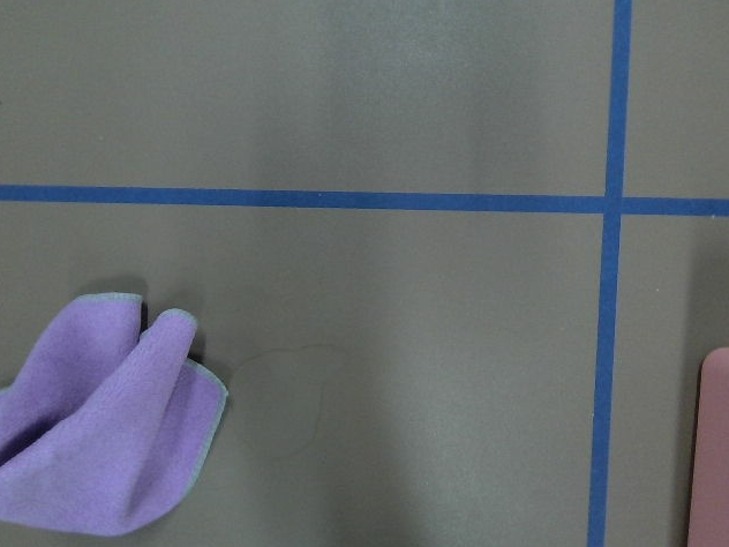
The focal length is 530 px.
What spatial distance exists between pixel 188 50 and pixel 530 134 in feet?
0.69

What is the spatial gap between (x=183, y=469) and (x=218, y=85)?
0.778 ft

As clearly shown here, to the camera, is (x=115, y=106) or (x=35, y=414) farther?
(x=115, y=106)

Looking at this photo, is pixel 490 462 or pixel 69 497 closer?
pixel 69 497

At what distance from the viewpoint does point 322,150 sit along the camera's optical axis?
1.055ft

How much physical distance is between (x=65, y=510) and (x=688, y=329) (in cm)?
35.8

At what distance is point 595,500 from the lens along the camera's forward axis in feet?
1.04

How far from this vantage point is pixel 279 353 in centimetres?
33.0

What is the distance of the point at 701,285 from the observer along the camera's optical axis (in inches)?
12.11

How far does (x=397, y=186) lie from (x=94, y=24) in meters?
0.21

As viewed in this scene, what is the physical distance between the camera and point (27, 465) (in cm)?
24.1

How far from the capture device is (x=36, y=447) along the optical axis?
24.5 centimetres

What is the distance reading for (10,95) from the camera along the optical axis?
1.101ft

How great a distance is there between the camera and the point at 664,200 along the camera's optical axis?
0.31 m

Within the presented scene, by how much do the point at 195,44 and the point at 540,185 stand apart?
225 millimetres

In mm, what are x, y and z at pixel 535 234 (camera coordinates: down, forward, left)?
(-23, 314, -101)

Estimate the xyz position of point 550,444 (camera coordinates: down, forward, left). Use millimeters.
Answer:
(102, 319, -111)

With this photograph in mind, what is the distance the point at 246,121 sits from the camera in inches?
12.77

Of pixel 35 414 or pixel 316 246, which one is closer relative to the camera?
pixel 35 414

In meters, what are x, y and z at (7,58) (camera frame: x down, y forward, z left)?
(-0.136, 0.335, 0.226)

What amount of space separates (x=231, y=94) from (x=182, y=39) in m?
0.04
